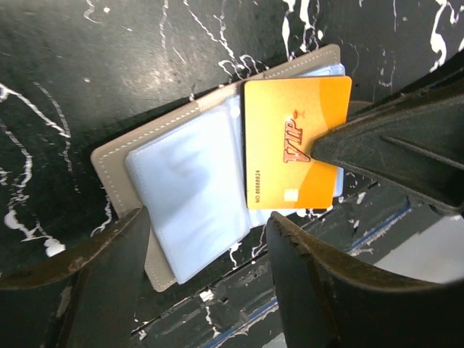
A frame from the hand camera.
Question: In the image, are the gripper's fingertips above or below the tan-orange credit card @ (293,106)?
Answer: below

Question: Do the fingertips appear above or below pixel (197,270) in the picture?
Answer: above

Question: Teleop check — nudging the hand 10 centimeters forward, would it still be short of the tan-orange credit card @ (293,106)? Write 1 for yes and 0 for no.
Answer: 0

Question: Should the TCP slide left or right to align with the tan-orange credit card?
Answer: right

